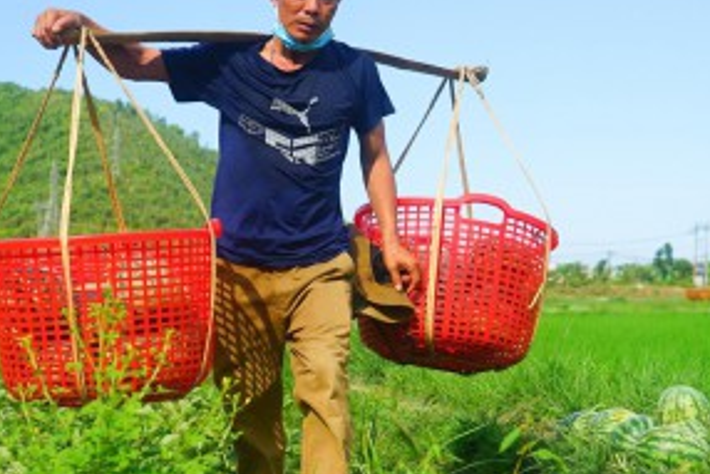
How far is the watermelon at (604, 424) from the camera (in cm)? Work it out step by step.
Endpoints: (568, 422), (640, 417)
Actual size ≈ 29.3 cm
Size in the image = √((640 - 568)² + (422 - 417)²) = 72 px
Focal length ≈ 1240 px
Distance = focal length · actual size / size in the image = 1240 · 29.3 / 72 = 504.6 cm
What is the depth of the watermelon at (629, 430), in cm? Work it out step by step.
Endpoints: (609, 428), (654, 428)
Actual size ≈ 17.4 cm
Size in the image = 654 - 609 = 45 px
Distance = focal length · actual size / size in the image = 1240 · 17.4 / 45 = 479.5 cm
